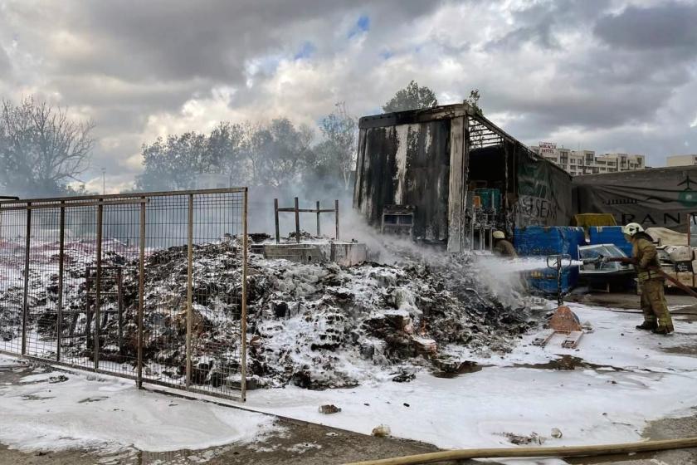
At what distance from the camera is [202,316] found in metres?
5.91

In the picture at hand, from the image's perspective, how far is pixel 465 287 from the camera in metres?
10.0

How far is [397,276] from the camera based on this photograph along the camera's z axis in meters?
7.81

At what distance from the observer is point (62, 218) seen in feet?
19.2

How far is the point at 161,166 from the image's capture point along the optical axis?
164 feet

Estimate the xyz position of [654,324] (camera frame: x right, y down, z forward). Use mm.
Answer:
(5269, 1580, 7906)

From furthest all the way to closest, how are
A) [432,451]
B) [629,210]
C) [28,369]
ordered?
[629,210] → [28,369] → [432,451]

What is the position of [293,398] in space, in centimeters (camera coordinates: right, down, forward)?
(-56, 168, 465)

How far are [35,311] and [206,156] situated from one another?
42.5 m

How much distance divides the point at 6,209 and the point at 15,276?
2725mm

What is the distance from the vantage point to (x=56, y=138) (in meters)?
36.1

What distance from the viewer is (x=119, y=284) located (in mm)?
5453

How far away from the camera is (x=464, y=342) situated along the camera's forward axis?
6949mm

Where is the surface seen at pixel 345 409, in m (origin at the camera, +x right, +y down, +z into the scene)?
(-0.03, 1.66, 4.29)

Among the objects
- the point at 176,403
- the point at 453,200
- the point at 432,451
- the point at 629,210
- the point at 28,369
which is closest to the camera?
the point at 432,451

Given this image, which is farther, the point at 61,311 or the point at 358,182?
the point at 358,182

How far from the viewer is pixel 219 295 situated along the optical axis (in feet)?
20.7

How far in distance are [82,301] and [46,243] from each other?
4.87 feet

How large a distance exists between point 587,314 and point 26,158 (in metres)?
39.0

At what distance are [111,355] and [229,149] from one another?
44385 millimetres

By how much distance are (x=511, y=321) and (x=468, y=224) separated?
516cm

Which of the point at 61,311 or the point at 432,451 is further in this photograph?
the point at 61,311

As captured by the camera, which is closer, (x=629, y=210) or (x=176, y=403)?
(x=176, y=403)
